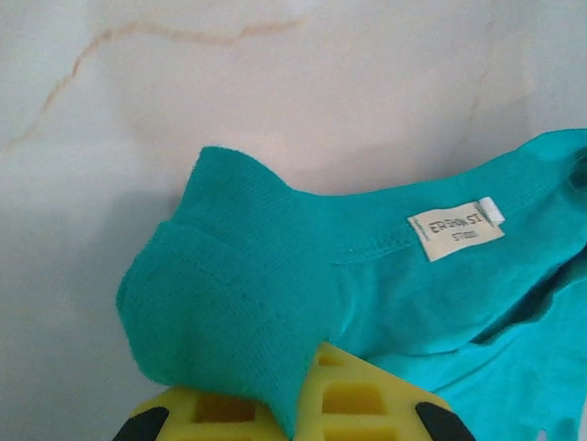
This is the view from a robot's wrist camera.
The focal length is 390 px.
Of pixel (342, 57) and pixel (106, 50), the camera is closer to pixel (106, 50).
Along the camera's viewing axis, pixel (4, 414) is 8 centimeters out.
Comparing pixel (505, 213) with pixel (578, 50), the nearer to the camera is pixel (505, 213).
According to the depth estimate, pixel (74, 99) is 9 centimeters from the camera.
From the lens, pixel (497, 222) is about 15 centimeters away.
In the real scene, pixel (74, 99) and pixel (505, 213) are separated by 15 centimeters, point to point.
